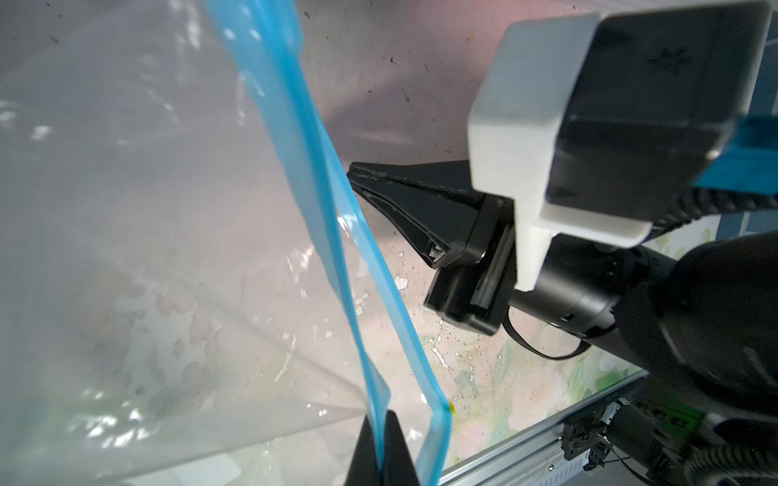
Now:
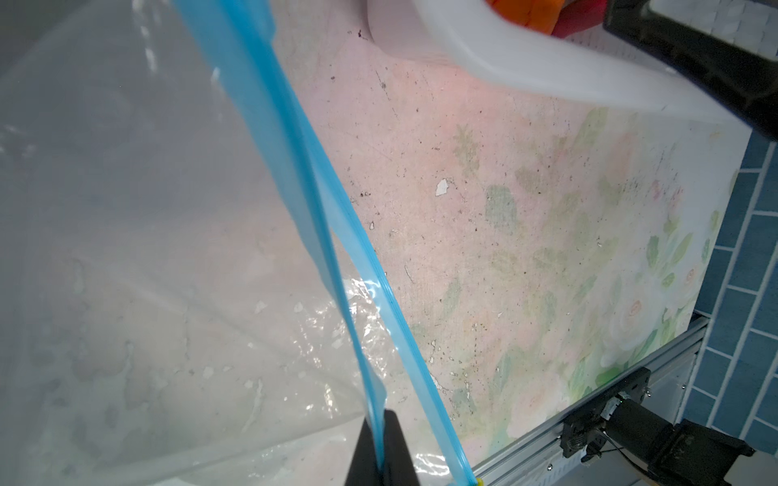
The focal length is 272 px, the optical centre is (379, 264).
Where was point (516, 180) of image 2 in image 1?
hidden
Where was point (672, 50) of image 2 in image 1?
moved
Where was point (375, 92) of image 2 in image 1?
[401, 104]
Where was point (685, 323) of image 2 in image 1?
hidden
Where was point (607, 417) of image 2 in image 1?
[607, 421]
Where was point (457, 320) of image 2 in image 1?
hidden
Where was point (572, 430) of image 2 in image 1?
[572, 431]
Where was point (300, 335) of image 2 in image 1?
[330, 298]
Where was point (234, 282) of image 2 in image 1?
[282, 245]
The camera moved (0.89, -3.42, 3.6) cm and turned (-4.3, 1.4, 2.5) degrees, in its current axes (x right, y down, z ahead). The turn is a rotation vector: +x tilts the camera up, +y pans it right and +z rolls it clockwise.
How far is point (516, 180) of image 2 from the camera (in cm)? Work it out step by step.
Match in image 1: hidden, so can't triangulate
Depth ~ 22.7 cm
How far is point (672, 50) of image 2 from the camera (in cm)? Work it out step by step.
Match in image 1: it moved, so can't triangulate
Depth ~ 9.5 cm
